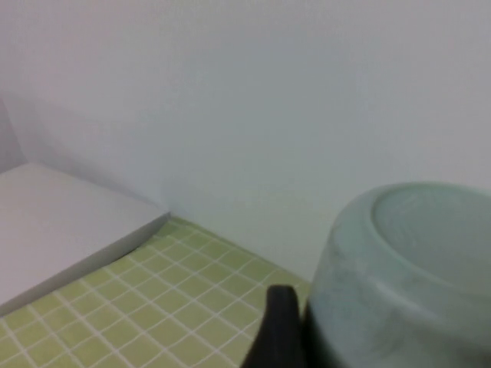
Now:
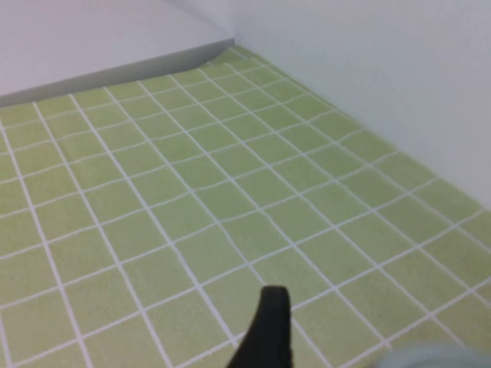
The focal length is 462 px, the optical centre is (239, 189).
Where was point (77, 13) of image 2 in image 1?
[43, 220]
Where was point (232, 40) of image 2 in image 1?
[168, 213]
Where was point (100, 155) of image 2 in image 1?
[92, 337]
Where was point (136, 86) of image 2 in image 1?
[104, 272]
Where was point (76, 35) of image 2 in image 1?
[48, 241]
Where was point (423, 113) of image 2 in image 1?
[308, 254]
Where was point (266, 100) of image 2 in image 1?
[204, 259]
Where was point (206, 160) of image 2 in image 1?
[171, 321]
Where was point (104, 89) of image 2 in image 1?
[80, 280]
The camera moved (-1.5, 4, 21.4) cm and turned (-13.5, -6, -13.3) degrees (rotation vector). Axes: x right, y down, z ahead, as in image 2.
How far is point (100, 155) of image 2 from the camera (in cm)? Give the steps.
Same point in image 1: (92, 337)
Lens distortion: small
Corrected for the turn = (92, 337) rotated by (13.5, 6, 13.3) degrees = (132, 192)
Parallax in y = 192 - 155 = 37 px
Pixels from centre = 192 - 189 = 3 px
Depth = (focal length * move down - pixels from centre * move ahead) / parallax = (462 * 4 - 3 * 21.4) / 37 = (1848 - 64.2) / 37 = 1783.8 / 37 = 48.2 cm
